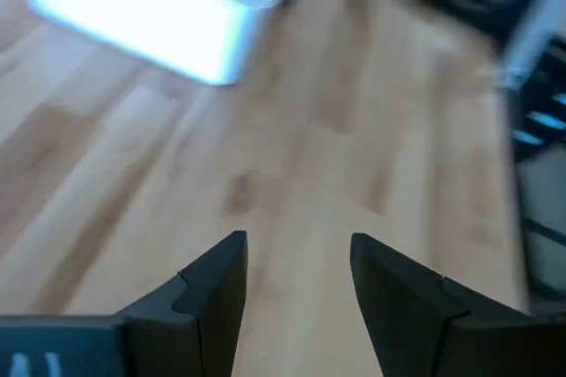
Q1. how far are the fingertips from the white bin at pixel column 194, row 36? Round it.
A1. 21 centimetres

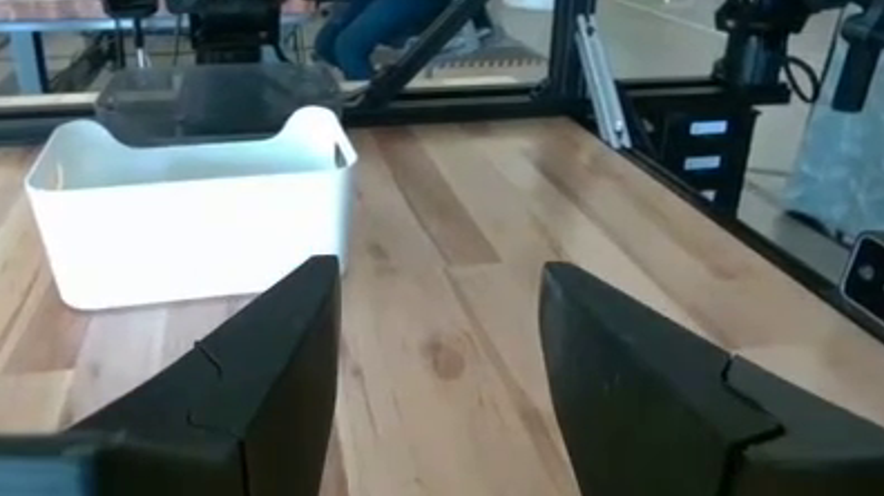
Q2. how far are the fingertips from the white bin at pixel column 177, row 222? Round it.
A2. 34 centimetres

